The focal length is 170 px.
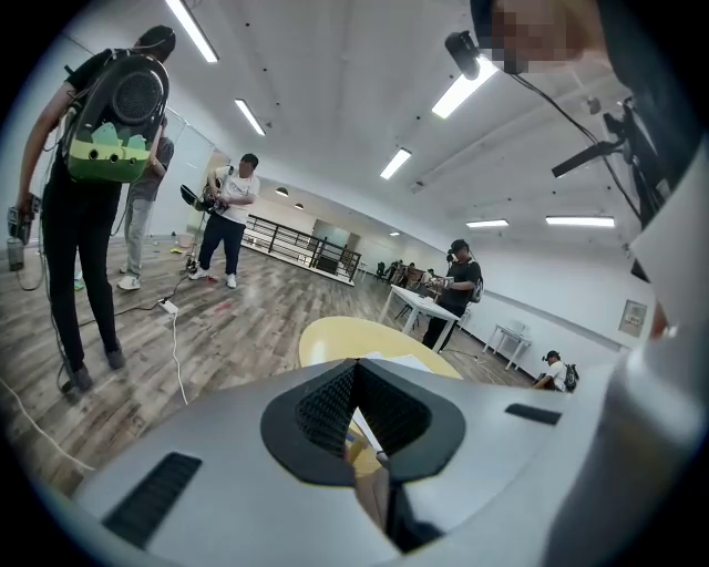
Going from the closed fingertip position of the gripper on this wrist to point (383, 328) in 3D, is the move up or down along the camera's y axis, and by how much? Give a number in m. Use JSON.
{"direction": "down", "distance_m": 0.173}

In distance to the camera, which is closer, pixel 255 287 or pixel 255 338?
pixel 255 338

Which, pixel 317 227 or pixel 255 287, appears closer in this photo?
pixel 255 287

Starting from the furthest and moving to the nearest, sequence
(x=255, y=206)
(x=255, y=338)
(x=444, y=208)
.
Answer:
(x=255, y=206) → (x=444, y=208) → (x=255, y=338)

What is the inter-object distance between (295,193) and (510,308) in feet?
25.988

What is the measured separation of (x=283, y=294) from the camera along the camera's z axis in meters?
2.481

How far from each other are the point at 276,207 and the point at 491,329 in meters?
8.362

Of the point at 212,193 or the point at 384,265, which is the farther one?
the point at 384,265

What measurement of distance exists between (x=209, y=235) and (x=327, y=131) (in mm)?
3707

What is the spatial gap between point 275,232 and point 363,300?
327.5 cm

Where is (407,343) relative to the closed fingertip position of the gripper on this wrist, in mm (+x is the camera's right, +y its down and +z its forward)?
(210, 225, 574)

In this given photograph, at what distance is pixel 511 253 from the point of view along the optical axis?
3.889m

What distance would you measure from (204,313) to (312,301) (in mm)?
1614

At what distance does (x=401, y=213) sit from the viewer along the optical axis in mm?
4882

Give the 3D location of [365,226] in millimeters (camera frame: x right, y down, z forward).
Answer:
(302, -1973, 6013)

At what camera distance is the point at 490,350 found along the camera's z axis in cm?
361.1

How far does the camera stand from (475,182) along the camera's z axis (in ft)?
9.708

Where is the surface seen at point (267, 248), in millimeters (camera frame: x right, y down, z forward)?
(-2876, -1008, 4988)

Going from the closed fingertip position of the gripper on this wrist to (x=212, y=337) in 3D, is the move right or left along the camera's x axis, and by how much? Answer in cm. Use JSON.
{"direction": "left", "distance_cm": 116.9}

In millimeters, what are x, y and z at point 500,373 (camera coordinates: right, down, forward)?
(2716, 1787, 2352)

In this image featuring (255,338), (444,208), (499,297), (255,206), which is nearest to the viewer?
(255,338)

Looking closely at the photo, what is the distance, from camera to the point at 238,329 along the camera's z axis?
131.0 cm

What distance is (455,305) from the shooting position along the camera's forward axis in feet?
6.345

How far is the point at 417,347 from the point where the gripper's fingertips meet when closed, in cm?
67.6

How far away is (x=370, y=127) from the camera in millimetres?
2822

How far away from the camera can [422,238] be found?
512.3 cm

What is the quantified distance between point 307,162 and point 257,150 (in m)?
1.678
